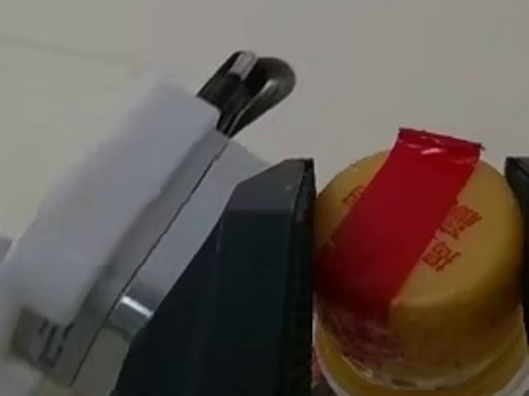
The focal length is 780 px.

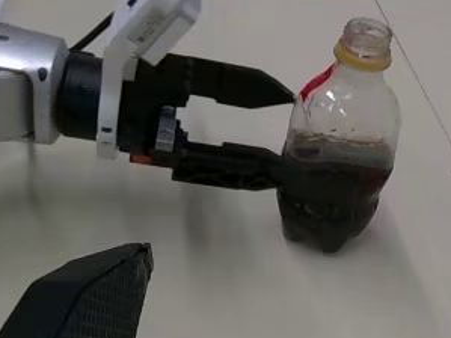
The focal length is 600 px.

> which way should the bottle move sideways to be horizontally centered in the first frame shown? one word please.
left
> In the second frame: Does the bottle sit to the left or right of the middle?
right
